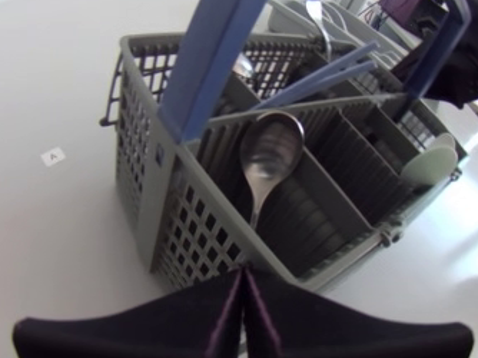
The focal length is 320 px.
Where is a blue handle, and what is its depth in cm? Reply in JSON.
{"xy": [417, 83], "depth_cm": 23.8}
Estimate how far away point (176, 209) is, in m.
0.137
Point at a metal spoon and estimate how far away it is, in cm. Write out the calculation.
Location: (274, 136)
Edges: (241, 151), (284, 179)
Span in pixels = sqrt((284 - 241)^2 + (179 - 151)^2) = 51 px
Physical span: about 2.6 cm
Distance = focal length * physical span / span in pixels = 320 * 2.6 / 51 = 16.3 cm
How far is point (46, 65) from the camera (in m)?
0.290
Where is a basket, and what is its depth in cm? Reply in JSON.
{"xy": [339, 208], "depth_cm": 16.8}
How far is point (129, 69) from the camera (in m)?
0.136
